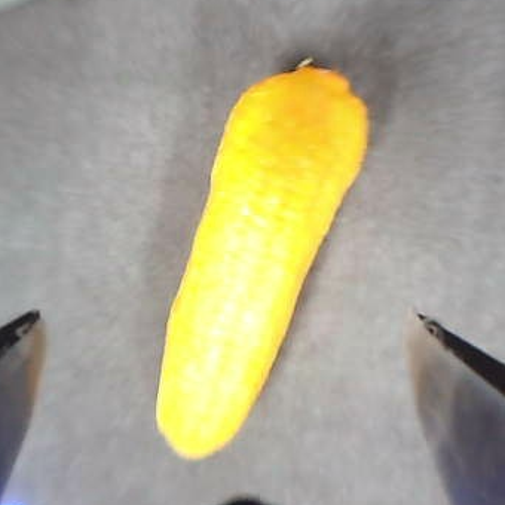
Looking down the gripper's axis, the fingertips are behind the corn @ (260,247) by 0.087 meters.
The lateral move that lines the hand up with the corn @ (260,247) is 0.007 meters to the right.
